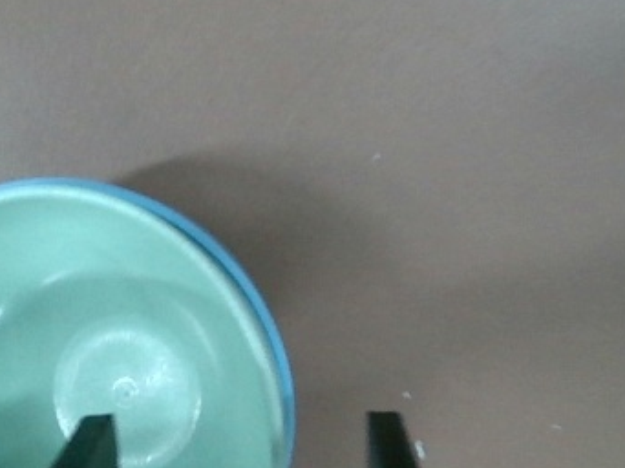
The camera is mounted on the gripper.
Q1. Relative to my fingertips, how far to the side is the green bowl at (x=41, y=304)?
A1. 65 millimetres left.

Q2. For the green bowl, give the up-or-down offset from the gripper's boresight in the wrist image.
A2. 17 millimetres up.

